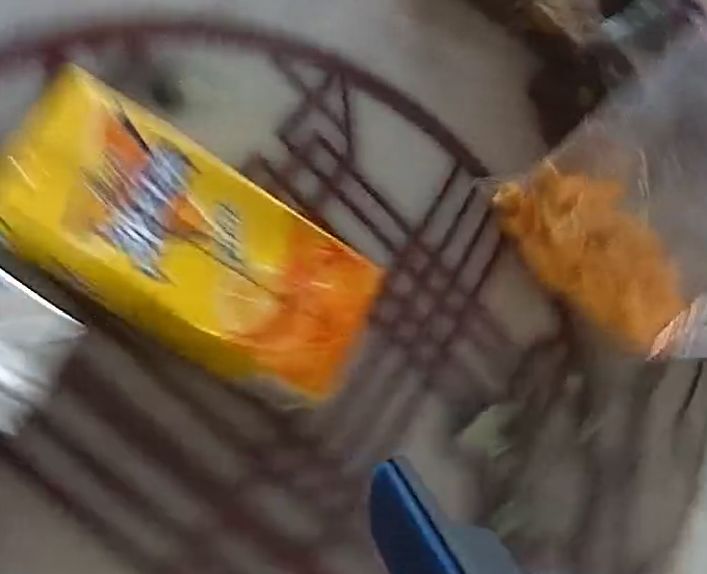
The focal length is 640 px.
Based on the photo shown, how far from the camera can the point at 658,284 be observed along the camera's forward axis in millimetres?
328

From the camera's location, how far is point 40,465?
195 millimetres

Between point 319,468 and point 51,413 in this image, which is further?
point 319,468

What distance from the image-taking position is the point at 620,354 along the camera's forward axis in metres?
0.390

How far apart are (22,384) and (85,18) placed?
16.3 centimetres

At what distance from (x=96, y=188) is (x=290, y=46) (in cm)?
14.2

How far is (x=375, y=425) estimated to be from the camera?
27.5 centimetres

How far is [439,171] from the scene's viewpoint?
1.063 feet

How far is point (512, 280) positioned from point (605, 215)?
62mm

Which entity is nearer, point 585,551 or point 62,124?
point 62,124

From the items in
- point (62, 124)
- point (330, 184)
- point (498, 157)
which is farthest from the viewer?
point (498, 157)

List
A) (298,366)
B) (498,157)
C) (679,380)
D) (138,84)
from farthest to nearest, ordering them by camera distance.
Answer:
(679,380) → (498,157) → (138,84) → (298,366)

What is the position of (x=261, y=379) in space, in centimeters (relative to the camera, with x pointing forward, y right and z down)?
(21.3, -3.1, 3.1)

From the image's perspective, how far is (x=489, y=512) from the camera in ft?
1.004

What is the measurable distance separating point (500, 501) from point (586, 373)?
0.332 ft

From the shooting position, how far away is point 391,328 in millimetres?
288

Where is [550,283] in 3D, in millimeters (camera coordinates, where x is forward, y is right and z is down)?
(344, 110, -2)

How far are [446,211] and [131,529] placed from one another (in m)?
0.209

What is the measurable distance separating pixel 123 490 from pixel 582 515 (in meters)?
0.269

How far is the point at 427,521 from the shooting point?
0.320ft

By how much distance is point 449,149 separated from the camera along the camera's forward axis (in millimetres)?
332

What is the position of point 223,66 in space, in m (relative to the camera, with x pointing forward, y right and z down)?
(0.266, -0.054, -0.097)

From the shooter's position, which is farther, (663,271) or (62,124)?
(663,271)
